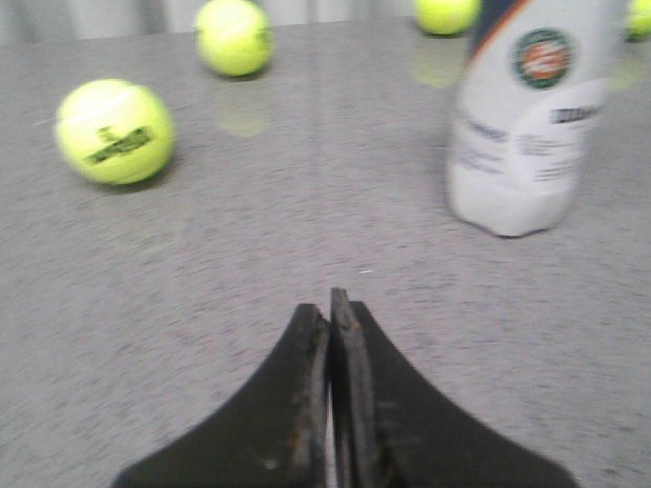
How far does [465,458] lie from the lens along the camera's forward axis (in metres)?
0.063

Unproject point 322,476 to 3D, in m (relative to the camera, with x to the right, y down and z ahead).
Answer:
(0.000, 0.032, 0.072)

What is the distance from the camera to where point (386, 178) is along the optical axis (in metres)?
0.369

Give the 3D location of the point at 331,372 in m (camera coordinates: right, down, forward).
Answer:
(0.001, 0.028, 0.115)

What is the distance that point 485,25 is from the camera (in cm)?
24.9

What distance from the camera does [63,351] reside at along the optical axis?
0.857ft

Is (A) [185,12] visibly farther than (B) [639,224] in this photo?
Yes

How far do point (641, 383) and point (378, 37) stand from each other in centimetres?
45.6

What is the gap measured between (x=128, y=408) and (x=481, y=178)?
220mm

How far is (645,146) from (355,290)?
0.882 ft

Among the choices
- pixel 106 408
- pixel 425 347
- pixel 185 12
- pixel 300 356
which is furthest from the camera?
pixel 185 12

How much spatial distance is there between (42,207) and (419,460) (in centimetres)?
35.2

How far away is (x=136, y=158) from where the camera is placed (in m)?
0.336

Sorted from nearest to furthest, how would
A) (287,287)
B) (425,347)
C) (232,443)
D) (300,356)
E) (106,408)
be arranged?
1. (232,443)
2. (300,356)
3. (106,408)
4. (425,347)
5. (287,287)

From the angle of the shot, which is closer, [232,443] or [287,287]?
[232,443]

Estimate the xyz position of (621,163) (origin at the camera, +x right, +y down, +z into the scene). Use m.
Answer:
(0.216, -0.059, 0.377)

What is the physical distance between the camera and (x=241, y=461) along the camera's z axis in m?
0.062

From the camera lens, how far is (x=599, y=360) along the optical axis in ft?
0.829

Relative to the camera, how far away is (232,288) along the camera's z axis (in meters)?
0.292

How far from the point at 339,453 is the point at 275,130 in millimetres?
348

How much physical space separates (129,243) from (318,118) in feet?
0.641

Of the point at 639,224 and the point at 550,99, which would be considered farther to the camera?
the point at 639,224

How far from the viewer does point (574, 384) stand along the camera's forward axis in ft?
0.798
